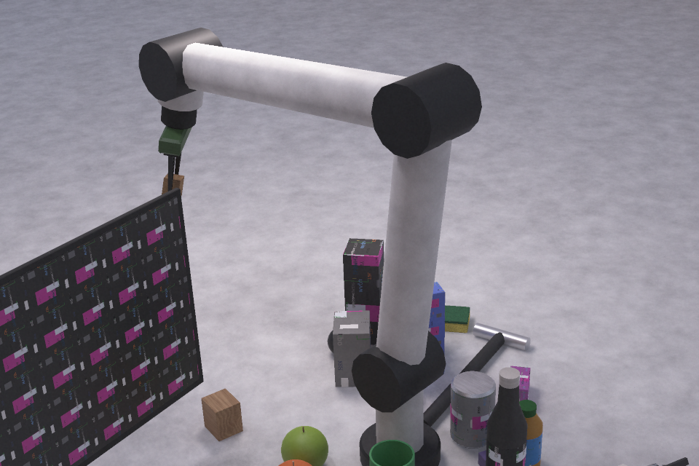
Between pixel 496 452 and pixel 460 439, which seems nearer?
pixel 496 452

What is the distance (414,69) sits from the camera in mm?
3522

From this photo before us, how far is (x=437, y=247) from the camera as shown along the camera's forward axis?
4.654 feet

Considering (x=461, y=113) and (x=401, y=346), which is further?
(x=401, y=346)

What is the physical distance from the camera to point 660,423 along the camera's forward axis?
1.693m

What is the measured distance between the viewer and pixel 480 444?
1644 millimetres

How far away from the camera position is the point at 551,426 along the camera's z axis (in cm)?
169.6

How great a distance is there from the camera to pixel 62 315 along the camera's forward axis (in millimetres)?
1325

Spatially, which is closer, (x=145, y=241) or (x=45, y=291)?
(x=45, y=291)

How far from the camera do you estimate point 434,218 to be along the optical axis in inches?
54.21

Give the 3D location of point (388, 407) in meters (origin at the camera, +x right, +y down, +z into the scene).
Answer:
(0.060, 0.268, 1.520)

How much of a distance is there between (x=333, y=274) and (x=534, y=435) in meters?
0.755

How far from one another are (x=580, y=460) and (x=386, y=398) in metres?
0.356

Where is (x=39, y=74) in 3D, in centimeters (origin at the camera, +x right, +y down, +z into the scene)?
(-113.6, -58.1, 362.3)

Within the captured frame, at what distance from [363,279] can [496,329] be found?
282 millimetres

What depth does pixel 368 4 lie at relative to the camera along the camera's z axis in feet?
14.410

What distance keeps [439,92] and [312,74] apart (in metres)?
0.231
